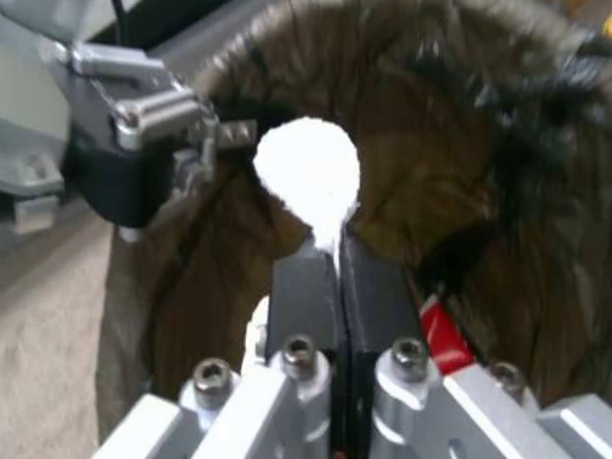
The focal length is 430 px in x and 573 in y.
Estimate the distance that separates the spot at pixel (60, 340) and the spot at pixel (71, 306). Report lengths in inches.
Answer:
2.1 in
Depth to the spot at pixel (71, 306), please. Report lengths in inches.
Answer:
29.7 in
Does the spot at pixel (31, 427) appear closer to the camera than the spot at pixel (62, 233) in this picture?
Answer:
Yes
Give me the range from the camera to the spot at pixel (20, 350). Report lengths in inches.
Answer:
28.4 in
